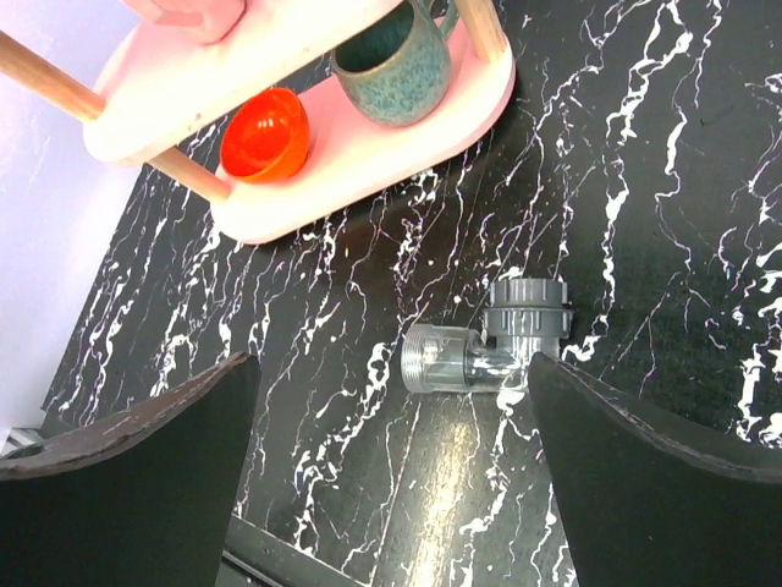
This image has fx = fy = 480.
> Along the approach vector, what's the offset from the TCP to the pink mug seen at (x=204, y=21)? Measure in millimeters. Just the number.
321
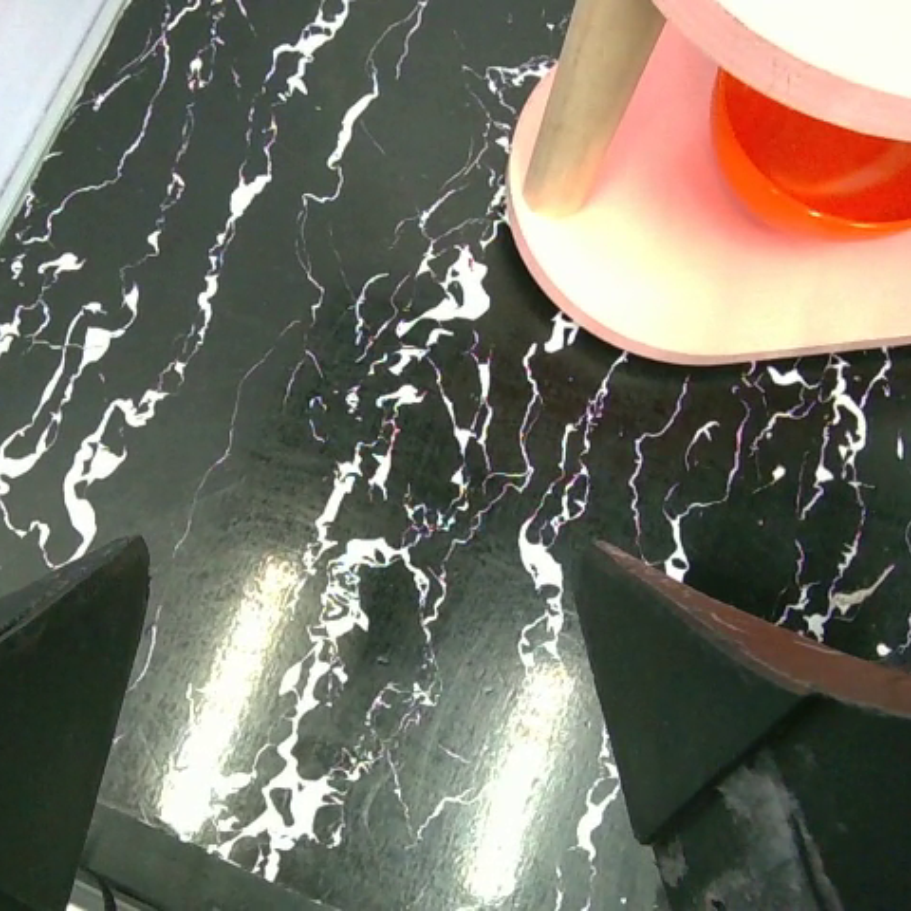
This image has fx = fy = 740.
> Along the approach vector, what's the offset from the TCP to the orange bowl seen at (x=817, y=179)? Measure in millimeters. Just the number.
211
